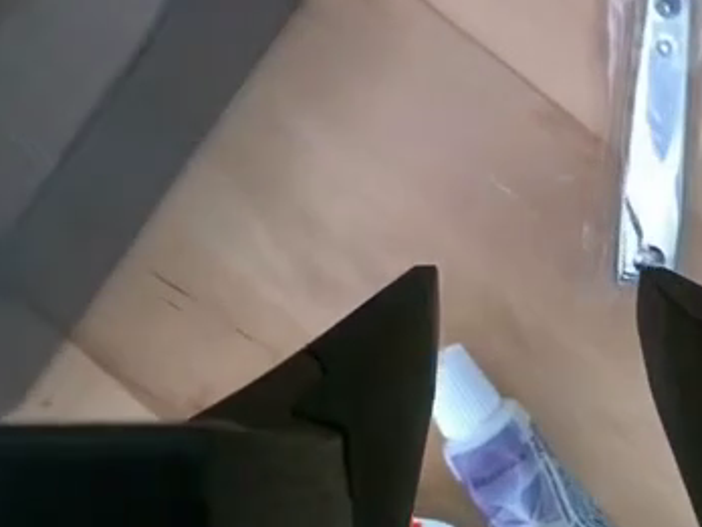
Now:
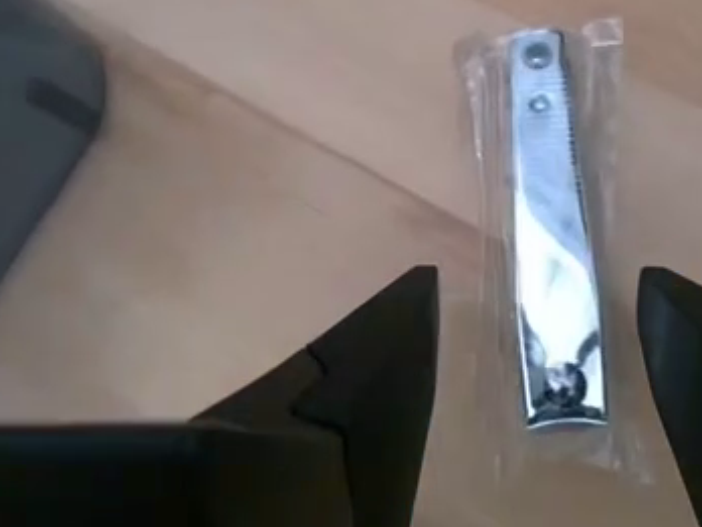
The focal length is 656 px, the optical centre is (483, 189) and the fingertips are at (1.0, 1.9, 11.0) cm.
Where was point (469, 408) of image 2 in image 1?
[572, 262]
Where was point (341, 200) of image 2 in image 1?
[490, 92]
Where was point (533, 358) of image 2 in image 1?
[628, 236]
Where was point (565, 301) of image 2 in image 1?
[657, 202]
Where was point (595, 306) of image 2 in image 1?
[677, 211]
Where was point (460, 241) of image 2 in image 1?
[580, 140]
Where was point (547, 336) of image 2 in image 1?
[641, 223]
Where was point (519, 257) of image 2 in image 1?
[630, 164]
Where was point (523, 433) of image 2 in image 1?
[613, 285]
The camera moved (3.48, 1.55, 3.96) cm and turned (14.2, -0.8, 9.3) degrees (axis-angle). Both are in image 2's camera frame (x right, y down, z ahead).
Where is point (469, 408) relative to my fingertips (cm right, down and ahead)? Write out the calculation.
In image 1: (572, 262)
Lens distortion: small
Without the rotation = (572, 262) rotated by (-14.2, 0.8, -9.3) degrees = (612, 417)
Disparity in x = 612 - 469 = 143 px
Pixels from centre = 612 - 483 = 129 px
Depth = (focal length * move right - pixels from centre * move ahead) / disparity = (656 * 3.48 - 129 * 3.96) / 143 = (2282.88 - 510.84) / 143 = 1772.04 / 143 = 12.4 cm
Right of the camera = (x - centre x) * depth / focal length = (469 - 483) * 12.4 / 656 = -0.3 cm
Down from the camera = (y - centre y) * depth / focal length = (408 - 189) * 12.4 / 656 = 4.1 cm
From the fingertips = (right, down, depth) - fingertips = (-0.3, 4.1, 12.4) - (1.0, 1.9, 11.0) = (-1.3, 2.2, 1.4) cm
Between the fingers? no
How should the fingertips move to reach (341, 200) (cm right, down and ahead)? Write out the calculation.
In image 1: (490, 92)
Lens distortion: small
Without the rotation = (490, 92) rotated by (-14.2, 0.8, -9.3) degrees = (497, 254)
Disparity in x = 497 - 341 = 156 px
Pixels from centre = 497 - 483 = 14 px
Depth = (focal length * move right - pixels from centre * move ahead) / disparity = (656 * 3.48 - 14 * 3.96) / 156 = (2282.88 - 55.44) / 156 = 2227.44 / 156 = 14.3 cm
Right of the camera = (x - centre x) * depth / focal length = (341 - 483) * 14.3 / 656 = -3.1 cm
Down from the camera = (y - centre y) * depth / focal length = (200 - 189) * 14.3 / 656 = 0.2 cm
From the fingertips = (right, down, depth) - fingertips = (-3.1, 0.2, 14.3) - (1.0, 1.9, 11.0) = (-4.1, -1.7, 3.3) cm
Between the fingers? no
